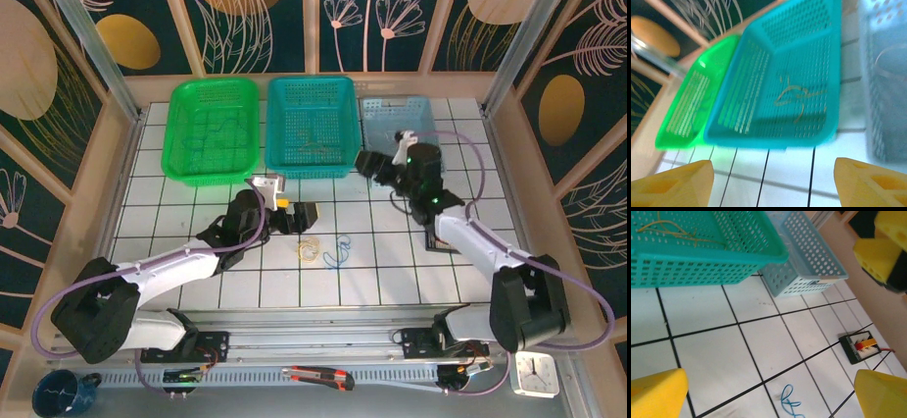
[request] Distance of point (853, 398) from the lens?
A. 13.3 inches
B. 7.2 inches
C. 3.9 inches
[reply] A.
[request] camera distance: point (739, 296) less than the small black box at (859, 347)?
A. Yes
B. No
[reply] A.
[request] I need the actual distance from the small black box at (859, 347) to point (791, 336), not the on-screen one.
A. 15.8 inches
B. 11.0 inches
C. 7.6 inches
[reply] C.
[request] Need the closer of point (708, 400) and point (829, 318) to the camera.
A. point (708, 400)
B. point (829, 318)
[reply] A.
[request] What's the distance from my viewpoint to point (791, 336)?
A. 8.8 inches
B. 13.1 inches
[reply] B.
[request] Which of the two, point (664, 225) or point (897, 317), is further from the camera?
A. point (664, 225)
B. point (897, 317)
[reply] B.
